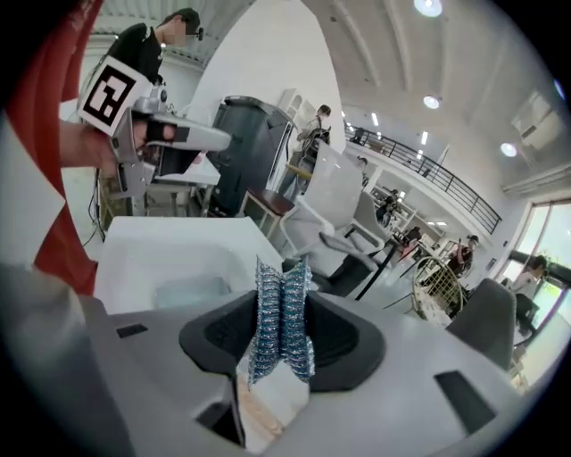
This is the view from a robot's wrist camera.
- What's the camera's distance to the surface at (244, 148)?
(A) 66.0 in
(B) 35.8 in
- B
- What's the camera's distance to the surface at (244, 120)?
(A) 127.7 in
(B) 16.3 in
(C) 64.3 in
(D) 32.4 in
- D
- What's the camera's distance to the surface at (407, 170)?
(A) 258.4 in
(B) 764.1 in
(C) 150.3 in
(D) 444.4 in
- C
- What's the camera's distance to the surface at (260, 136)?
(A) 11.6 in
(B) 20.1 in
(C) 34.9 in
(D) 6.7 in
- C
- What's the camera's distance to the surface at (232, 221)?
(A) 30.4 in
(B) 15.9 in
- B
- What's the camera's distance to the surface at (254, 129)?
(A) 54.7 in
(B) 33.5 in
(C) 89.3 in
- B
